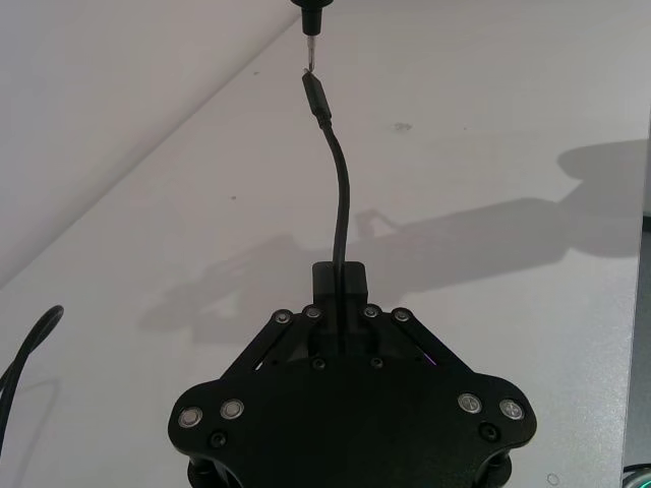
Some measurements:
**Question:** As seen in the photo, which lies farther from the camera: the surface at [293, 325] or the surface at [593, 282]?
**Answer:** The surface at [593, 282]

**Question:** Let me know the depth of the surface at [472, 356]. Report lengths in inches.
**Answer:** Roughly 10.2 inches

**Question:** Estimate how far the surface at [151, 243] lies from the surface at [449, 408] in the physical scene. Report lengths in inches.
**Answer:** Roughly 14.5 inches

